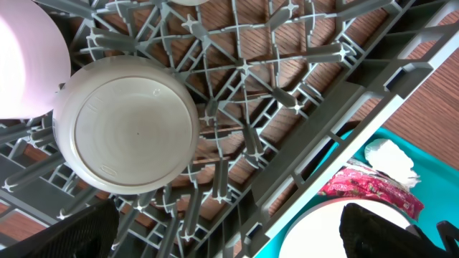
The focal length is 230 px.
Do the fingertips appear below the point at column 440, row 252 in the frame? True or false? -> False
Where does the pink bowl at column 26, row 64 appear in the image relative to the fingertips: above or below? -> Above
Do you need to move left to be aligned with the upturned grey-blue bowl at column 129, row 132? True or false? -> True
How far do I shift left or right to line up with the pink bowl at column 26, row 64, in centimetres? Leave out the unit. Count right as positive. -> -16.7
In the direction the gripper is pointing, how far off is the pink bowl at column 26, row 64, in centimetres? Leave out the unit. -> 12.3
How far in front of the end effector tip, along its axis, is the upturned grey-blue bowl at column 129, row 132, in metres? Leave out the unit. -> 0.082
